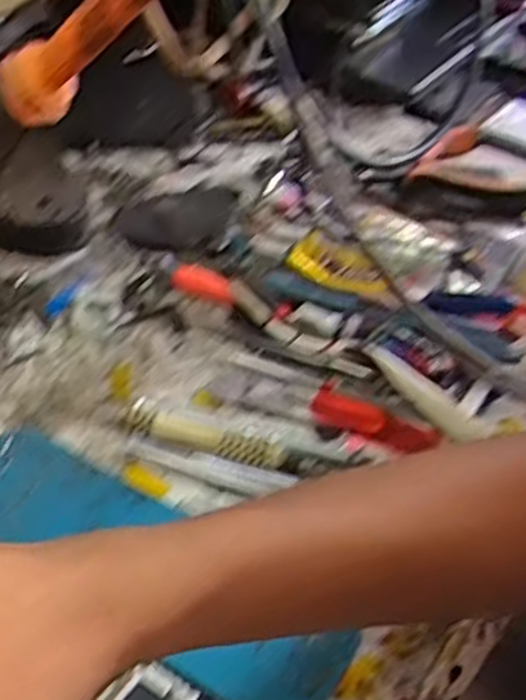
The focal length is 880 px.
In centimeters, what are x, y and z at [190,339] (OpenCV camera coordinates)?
(-4.1, -0.5, 50.0)

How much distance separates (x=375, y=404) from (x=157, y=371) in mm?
116

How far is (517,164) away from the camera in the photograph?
665mm

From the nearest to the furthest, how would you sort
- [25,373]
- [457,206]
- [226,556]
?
1. [226,556]
2. [25,373]
3. [457,206]

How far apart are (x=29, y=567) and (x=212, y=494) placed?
23.0 cm

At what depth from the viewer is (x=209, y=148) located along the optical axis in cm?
65.1

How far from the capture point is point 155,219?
22.36 inches

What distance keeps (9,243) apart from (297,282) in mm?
175

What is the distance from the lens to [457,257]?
53.4 cm

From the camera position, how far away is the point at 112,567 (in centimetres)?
20.1

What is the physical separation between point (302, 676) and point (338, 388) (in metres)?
0.168

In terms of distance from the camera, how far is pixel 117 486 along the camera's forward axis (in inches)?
16.29

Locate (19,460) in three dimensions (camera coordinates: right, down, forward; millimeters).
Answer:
(-118, 53, 417)

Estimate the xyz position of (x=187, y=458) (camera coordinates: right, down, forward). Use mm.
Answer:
(-36, 52, 423)

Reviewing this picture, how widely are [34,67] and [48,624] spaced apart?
32.2 centimetres

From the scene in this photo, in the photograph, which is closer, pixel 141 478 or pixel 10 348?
pixel 141 478

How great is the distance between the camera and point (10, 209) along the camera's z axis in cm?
52.8

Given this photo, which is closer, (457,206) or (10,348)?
(10,348)

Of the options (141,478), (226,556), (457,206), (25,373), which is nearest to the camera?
(226,556)

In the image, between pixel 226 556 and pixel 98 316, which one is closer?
pixel 226 556

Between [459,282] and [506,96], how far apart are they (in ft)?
0.796

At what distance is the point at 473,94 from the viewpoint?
2.417 feet

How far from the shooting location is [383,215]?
544 millimetres
